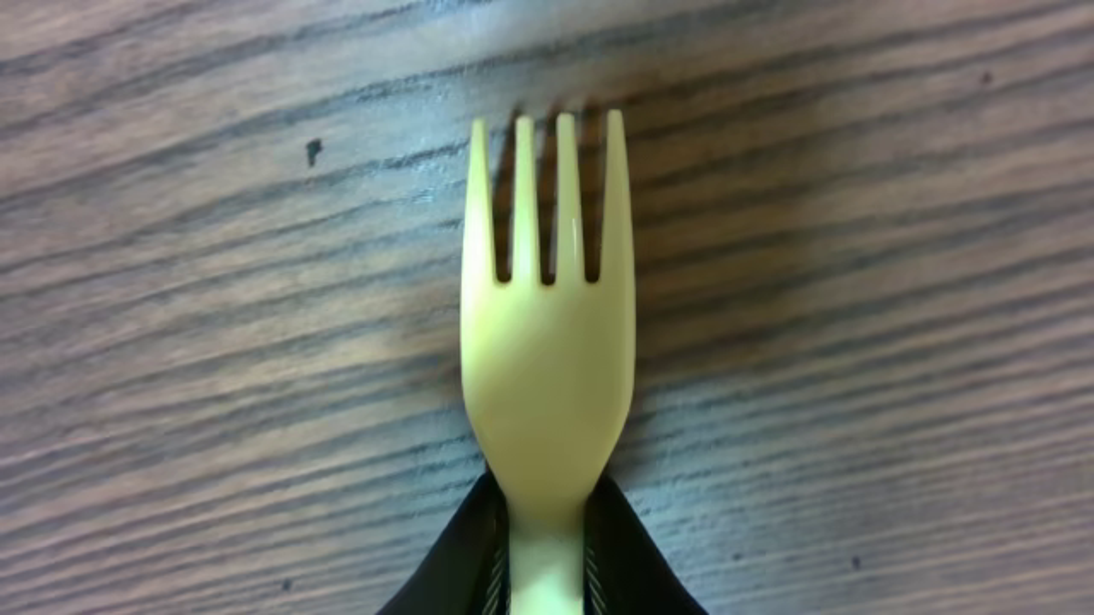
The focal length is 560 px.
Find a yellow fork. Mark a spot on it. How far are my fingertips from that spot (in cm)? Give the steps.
Where the fingertips would meet: at (540, 508), depth ~ 9.5 cm
Yellow fork: at (544, 333), depth ~ 8.0 cm
Forward = object depth - fingertip depth = 8.0 - 9.5 = -1.5 cm
Right of the fingertips ~ 0.1 cm
Down from the fingertips ~ -3.1 cm
Total distance = sqrt(forward**2 + right**2 + down**2) = sqrt((-1.5)**2 + 0.1**2 + (-3.1)**2) = 3.4 cm
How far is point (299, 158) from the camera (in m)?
0.078
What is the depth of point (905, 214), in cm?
7.7
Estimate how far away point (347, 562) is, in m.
0.105
